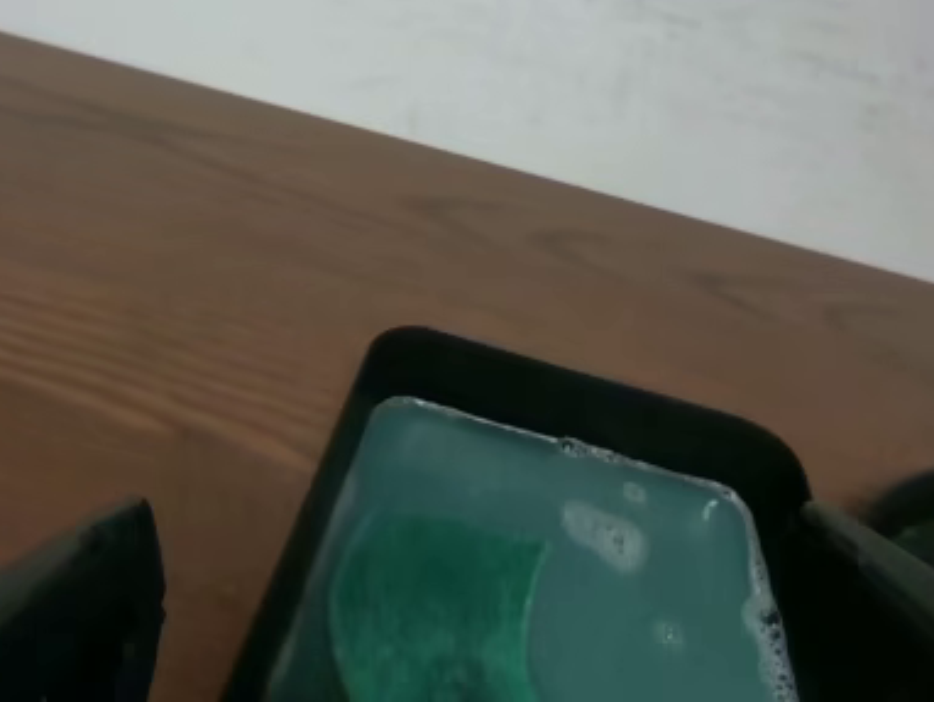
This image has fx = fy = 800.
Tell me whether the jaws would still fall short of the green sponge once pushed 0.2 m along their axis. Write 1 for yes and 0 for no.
0
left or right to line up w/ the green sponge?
Compared with the jaws, the green sponge is off to the left.
